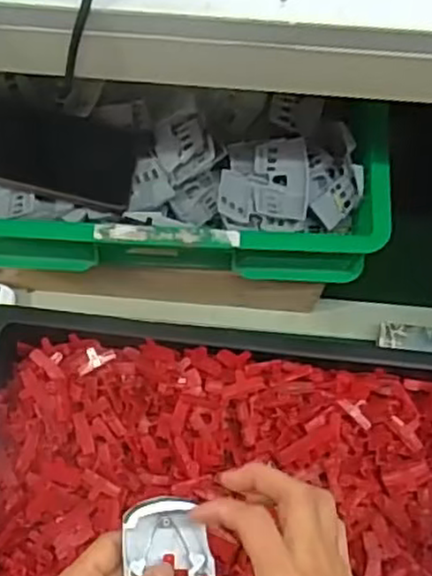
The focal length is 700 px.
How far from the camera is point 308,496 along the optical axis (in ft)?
1.275

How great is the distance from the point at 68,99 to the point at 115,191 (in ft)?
0.285

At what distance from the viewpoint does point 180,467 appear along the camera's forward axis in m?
0.597

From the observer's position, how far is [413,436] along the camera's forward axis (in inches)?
24.84

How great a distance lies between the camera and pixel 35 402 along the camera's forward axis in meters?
0.619

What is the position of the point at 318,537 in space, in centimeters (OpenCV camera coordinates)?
(5.7, 13.9, 37.6)

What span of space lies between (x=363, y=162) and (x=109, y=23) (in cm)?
28.0

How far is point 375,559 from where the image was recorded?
1.929ft

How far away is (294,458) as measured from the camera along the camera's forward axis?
2.010ft

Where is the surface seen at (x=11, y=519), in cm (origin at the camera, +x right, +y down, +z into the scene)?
(-18.4, 20.8, 59.5)

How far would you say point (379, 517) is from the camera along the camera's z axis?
0.606 metres

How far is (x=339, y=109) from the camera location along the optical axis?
65.0cm

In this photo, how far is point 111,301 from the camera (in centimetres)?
74.9

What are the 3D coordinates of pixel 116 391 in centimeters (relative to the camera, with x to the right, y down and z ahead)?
(-9.1, 9.6, 62.5)

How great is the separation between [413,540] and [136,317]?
35.4 cm

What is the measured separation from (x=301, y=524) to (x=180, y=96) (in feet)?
1.352
